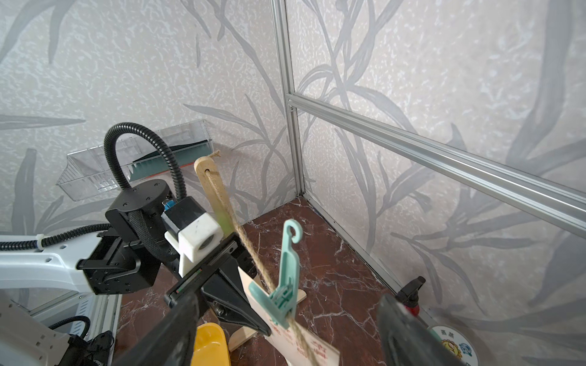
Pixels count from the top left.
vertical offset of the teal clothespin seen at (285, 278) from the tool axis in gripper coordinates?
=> Down: 1.3 in.
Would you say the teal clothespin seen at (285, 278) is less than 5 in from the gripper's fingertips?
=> Yes.
